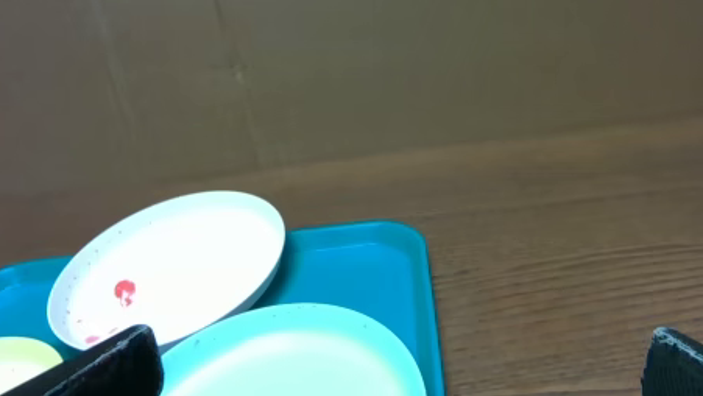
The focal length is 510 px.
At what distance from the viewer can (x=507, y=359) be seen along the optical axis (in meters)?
0.317

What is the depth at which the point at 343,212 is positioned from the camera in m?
0.518

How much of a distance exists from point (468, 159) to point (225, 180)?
11.73 inches

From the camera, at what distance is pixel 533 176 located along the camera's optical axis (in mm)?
508

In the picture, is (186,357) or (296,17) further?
(296,17)

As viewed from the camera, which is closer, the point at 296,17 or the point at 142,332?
the point at 142,332

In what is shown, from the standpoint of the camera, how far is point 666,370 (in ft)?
0.277

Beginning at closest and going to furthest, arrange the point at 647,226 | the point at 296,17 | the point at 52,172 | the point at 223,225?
the point at 647,226 → the point at 223,225 → the point at 296,17 → the point at 52,172

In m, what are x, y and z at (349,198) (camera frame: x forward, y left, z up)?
(0.539, 0.000, 0.000)

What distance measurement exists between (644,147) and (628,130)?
48 mm

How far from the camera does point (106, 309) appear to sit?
42.2 centimetres

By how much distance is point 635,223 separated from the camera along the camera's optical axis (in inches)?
16.11

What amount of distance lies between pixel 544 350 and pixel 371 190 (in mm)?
272

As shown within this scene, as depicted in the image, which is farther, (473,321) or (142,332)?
(473,321)

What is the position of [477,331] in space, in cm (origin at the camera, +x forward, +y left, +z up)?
(34.3, -8.6, -9.1)

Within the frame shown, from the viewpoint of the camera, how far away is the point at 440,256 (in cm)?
42.4

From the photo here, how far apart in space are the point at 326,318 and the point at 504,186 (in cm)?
24.8

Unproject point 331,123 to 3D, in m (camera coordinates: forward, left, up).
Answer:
(0.625, 0.024, 0.092)

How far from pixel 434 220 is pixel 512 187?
0.304 ft

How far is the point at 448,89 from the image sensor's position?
594 millimetres

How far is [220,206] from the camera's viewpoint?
1.623ft

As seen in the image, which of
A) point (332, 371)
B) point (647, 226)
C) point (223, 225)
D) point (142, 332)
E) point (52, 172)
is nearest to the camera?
point (142, 332)

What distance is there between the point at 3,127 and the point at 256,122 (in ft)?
1.028
